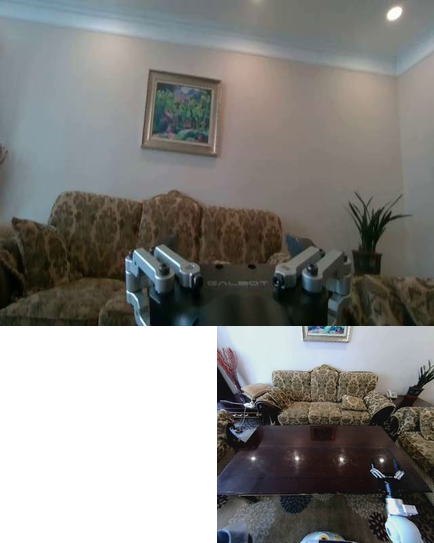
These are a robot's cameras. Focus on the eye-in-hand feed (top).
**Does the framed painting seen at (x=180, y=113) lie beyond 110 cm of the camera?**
yes

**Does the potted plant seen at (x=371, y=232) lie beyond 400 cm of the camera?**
no

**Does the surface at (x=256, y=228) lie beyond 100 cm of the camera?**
yes

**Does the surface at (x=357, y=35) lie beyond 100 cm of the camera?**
yes

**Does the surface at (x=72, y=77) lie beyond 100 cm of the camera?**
yes

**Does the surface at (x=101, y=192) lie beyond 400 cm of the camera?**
no

